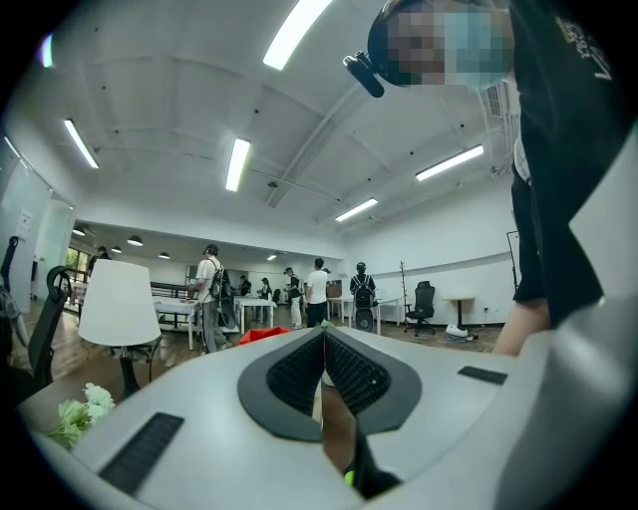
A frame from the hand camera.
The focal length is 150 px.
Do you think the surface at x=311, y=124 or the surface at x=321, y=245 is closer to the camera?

the surface at x=311, y=124

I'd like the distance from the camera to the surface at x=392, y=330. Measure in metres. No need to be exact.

around 3.2 metres

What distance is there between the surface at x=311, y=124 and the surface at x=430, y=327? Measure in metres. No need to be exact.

around 4.8 metres

